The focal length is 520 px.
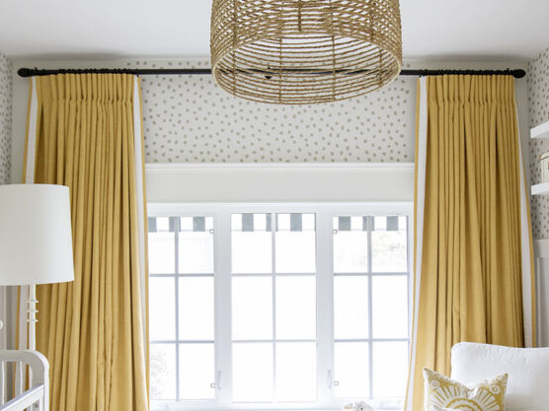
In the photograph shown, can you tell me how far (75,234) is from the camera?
9.53ft

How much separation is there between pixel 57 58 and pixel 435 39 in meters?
2.14

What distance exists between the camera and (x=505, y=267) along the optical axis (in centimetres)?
291

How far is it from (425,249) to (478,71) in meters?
1.09

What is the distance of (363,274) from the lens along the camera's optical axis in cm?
317

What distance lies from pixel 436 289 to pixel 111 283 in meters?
1.84

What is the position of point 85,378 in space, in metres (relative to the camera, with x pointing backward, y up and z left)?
(-2.82, -0.97, 1.05)

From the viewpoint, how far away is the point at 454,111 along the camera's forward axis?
3036 millimetres

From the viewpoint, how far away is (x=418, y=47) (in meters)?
2.98

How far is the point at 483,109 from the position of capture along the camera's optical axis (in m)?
3.05

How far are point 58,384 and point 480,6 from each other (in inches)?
114

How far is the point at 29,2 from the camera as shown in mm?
2476

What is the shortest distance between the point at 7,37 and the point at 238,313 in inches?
77.4

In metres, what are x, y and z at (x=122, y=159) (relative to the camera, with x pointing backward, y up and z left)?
(-2.97, 0.25, 0.85)

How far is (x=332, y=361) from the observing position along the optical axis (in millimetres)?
3100

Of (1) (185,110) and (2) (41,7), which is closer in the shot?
(2) (41,7)

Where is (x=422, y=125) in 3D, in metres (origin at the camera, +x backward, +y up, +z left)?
(-3.05, 0.46, -0.86)

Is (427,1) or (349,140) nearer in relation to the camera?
(427,1)

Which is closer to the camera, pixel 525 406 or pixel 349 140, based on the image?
pixel 525 406

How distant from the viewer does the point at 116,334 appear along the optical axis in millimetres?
2846

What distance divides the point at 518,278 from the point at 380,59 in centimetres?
200
